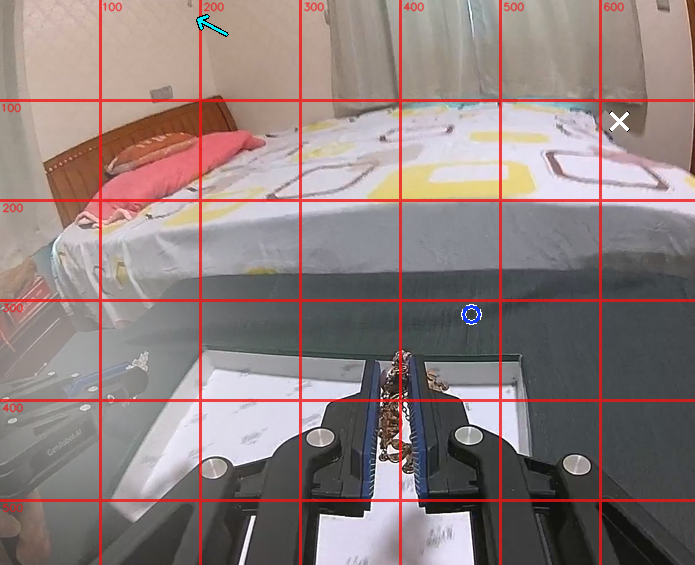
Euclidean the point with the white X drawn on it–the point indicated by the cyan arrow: 2.69 meters
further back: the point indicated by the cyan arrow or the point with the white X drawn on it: The point indicated by the cyan arrow
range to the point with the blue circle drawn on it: 0.38 meters
